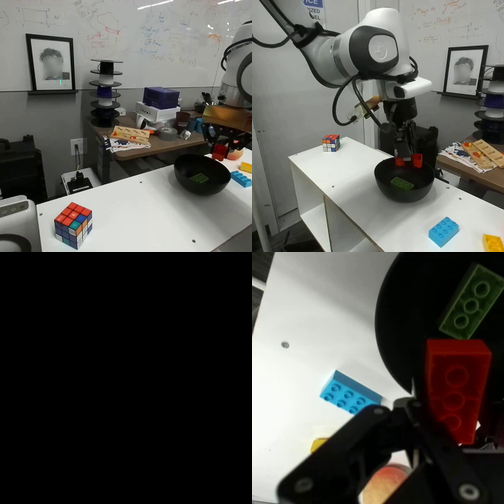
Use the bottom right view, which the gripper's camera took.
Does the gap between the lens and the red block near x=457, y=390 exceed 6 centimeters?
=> Yep
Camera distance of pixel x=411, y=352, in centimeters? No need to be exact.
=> Roughly 25 centimeters
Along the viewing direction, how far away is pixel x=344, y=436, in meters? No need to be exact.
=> Roughly 0.10 meters
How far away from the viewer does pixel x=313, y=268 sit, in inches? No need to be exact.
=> Roughly 10 inches
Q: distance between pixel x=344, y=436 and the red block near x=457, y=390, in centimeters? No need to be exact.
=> Roughly 7 centimeters
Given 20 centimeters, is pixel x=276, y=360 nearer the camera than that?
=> Nope
